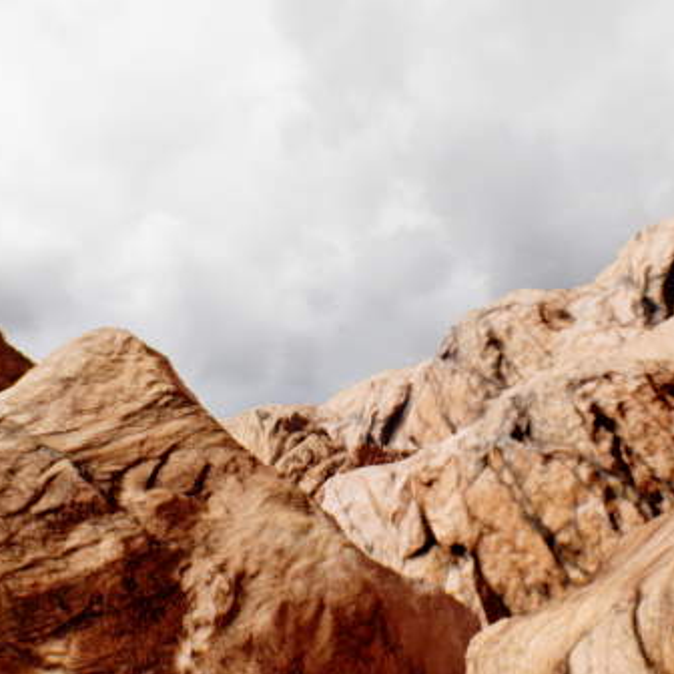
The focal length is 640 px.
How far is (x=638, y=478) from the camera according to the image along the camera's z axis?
42.0 metres

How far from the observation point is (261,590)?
24571mm

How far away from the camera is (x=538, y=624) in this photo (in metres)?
16.1

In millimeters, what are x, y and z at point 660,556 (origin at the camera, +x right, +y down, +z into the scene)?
(6930, 4599, 14425)

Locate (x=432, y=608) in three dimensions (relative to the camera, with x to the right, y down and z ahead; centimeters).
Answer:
(366, 1025, 2620)

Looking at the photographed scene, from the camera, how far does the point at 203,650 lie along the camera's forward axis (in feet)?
76.7

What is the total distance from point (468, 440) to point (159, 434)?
87.3 feet

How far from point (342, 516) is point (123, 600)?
47449mm

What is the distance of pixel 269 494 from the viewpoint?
95.1 feet

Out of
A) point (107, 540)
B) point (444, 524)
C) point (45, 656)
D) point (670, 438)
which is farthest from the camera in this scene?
point (444, 524)

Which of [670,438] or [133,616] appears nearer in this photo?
[133,616]

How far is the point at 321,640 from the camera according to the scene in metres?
24.0

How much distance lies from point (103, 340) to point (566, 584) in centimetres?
3194

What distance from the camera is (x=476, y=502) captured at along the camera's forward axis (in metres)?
46.7

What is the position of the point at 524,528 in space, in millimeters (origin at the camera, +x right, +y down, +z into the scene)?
(12357, 12330, 44229)

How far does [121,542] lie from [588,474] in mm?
30018

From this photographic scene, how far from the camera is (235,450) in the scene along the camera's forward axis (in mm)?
31331

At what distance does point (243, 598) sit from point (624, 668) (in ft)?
47.2

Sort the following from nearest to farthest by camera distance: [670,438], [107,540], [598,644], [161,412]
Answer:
1. [598,644]
2. [107,540]
3. [161,412]
4. [670,438]

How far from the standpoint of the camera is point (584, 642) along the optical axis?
14.7m

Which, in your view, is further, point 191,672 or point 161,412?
point 161,412

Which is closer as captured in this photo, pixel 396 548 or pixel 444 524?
pixel 444 524

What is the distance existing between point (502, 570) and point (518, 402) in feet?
37.0
